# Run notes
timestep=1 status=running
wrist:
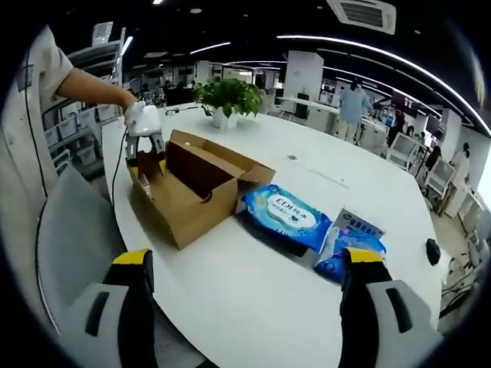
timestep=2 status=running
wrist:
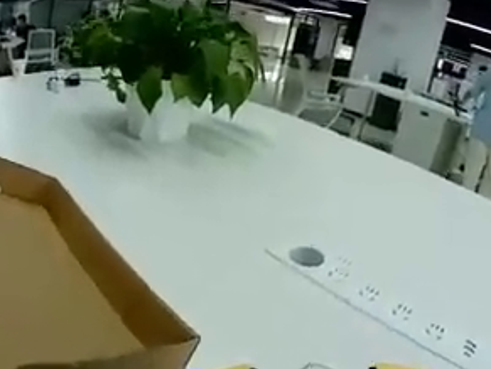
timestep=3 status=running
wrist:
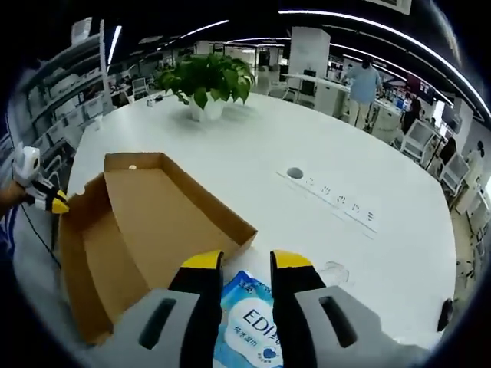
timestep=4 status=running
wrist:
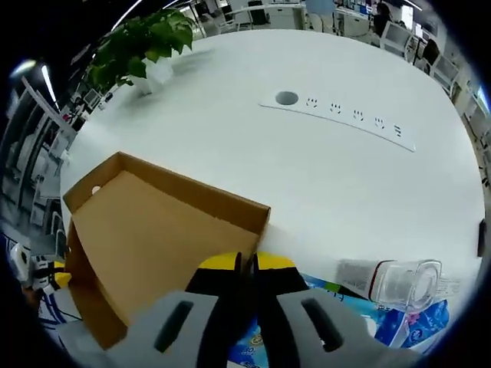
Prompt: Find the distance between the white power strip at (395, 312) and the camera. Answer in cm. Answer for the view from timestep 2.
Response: 32.7 cm

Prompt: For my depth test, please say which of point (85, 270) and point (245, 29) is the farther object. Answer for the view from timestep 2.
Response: Point (245, 29)

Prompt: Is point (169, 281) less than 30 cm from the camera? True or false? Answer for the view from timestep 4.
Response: True

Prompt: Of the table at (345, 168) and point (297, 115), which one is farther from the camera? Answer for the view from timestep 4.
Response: Point (297, 115)

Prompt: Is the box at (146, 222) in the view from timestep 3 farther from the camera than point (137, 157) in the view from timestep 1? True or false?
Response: False

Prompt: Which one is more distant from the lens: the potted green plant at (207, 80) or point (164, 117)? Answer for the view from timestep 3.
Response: Point (164, 117)

